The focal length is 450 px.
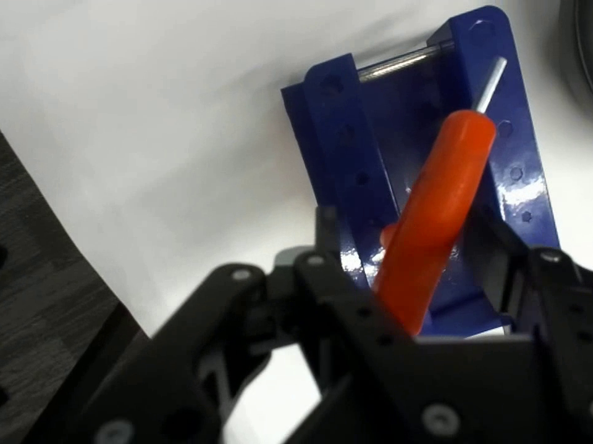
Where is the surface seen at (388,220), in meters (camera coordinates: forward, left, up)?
(0.217, -0.045, 0.001)

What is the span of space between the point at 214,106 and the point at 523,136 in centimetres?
16.8

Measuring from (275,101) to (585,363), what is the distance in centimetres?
22.0

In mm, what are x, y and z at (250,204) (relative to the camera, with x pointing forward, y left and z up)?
(272, 27, 10)

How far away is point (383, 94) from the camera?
0.246 meters

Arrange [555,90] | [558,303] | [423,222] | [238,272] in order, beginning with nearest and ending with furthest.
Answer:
[558,303], [238,272], [423,222], [555,90]

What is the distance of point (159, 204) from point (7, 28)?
122mm

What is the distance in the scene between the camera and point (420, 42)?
0.252 meters

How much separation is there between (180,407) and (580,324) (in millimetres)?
75

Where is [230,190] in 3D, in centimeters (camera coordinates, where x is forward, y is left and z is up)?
(27.2, 3.9, 1.8)

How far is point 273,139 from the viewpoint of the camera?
266mm

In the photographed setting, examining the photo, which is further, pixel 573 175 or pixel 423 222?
pixel 573 175

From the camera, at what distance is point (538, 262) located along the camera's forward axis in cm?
11.0

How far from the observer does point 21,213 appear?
1.264 meters

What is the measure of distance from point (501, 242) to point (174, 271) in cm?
20.1

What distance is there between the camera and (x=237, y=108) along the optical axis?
0.266 m

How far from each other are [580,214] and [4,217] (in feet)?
4.495

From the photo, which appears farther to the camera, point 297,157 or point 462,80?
point 297,157

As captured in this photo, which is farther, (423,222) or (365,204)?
(365,204)

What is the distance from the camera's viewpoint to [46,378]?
1.326 meters

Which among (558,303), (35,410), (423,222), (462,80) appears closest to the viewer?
(558,303)

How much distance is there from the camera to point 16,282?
1.290 m

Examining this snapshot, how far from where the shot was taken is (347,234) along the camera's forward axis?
219mm
